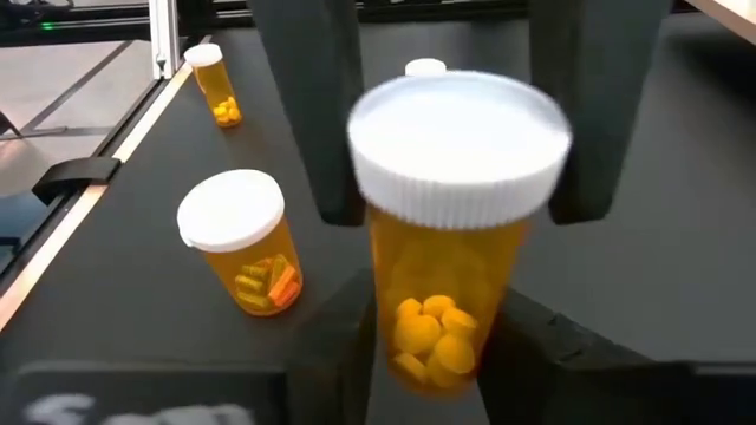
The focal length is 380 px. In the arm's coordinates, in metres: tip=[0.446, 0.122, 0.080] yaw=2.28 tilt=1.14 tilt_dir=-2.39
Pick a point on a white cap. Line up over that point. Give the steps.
White cap: pixel (461, 137)
Where the gripper would land: (420, 392)
Offset right in the image: about 0.005 m
Offset up in the image: about -0.024 m (measured parallel to the ground, though from here the point appears above the landing spot)
Image right, in the arm's axes = (cos(yaw), sin(yaw)) = (cos(2.28), sin(2.28)) = (-0.651, 0.759)
Image up, in the arm's axes = (-sin(yaw), cos(yaw)) = (-0.759, -0.651)
Move = offset right * image right + offset up * image up = 0.005 * (-0.651, 0.759) + (-0.024) * (-0.759, -0.651) = (0.015, 0.019) m
Target = tip + move = (0.446, 0.122) + (0.015, 0.019) = (0.461, 0.141) m
Length of the move = sqrt(0.015^2 + 0.019^2) = 0.024 m
Lined up to begin with (within 0.02 m)? 0.024 >= 0.02, so no
